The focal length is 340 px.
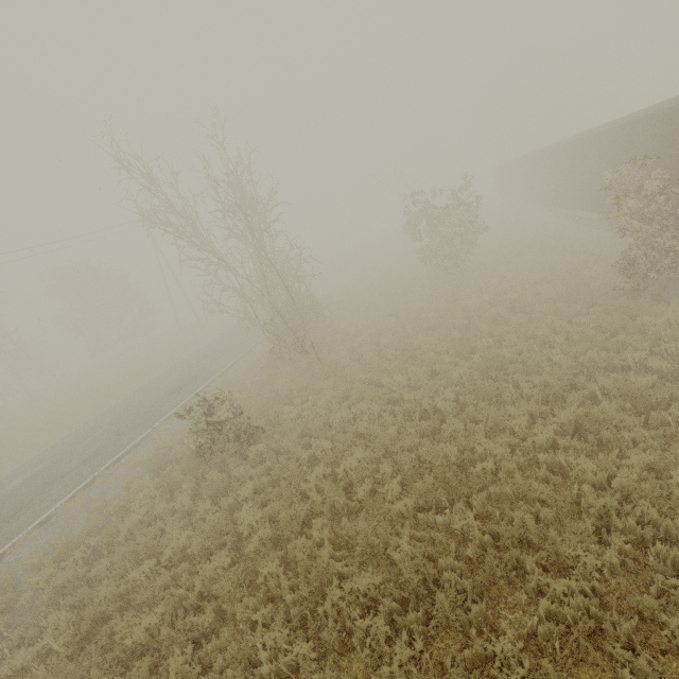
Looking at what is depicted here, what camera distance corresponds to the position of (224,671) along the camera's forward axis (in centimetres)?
513

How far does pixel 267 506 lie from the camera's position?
25.1ft

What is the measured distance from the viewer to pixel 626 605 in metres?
4.38

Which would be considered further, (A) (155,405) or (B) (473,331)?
(A) (155,405)

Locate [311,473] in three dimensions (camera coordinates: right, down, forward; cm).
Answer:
(-71, 340, 860)

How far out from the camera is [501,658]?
13.4 ft

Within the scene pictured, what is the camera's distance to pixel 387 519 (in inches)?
267

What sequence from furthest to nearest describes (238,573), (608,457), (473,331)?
1. (473,331)
2. (238,573)
3. (608,457)

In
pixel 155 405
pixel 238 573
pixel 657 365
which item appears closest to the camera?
pixel 238 573

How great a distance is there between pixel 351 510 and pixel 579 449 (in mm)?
4710

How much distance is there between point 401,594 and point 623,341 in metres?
8.71

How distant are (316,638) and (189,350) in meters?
26.9

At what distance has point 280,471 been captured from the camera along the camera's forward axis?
27.8 ft

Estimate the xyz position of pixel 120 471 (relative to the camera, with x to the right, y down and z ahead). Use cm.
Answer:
(-793, 478, 1228)

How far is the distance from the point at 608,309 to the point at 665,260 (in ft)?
6.85

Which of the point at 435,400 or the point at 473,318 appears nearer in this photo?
the point at 435,400

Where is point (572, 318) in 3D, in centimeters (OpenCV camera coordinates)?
(778, -69, 1134)

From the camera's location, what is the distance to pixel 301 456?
30.6 ft

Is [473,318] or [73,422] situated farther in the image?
[73,422]

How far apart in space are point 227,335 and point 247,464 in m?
18.9

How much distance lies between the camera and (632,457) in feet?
18.9
